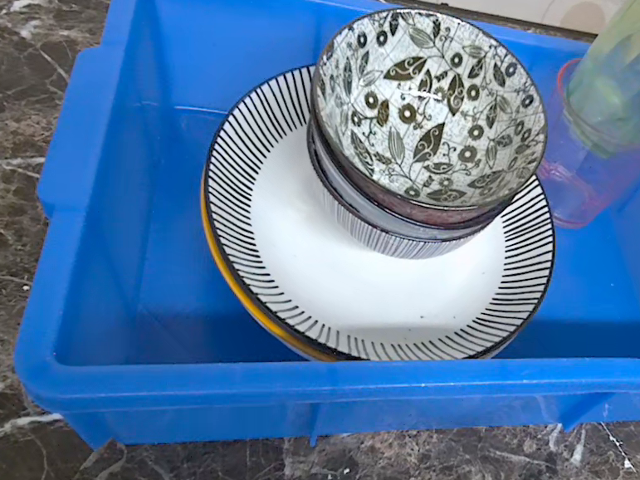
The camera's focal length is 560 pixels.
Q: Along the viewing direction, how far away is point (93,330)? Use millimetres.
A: 263 mm
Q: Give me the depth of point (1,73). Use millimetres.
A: 426 mm
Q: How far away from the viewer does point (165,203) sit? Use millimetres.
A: 376 mm
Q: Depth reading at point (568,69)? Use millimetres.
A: 352 mm
